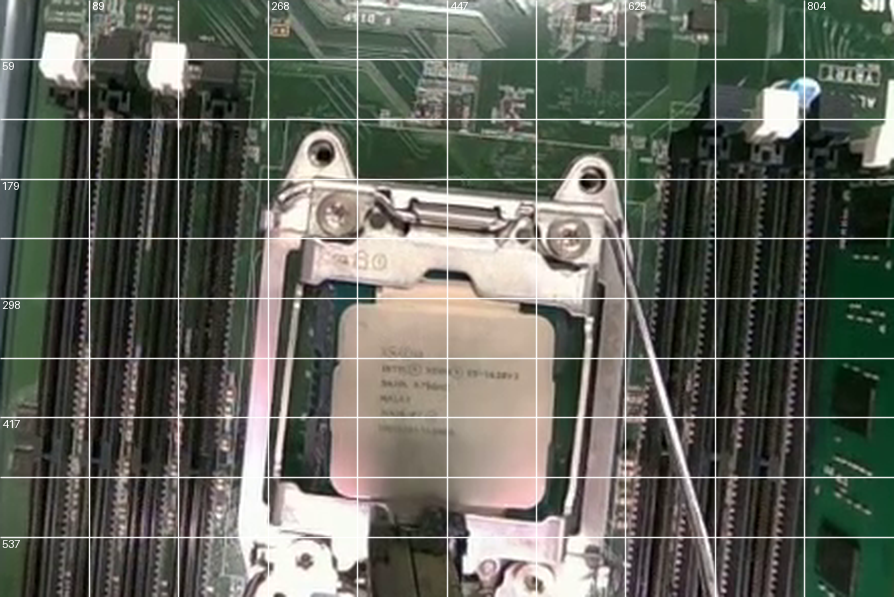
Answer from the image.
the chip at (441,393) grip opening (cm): 4
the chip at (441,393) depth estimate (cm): 16
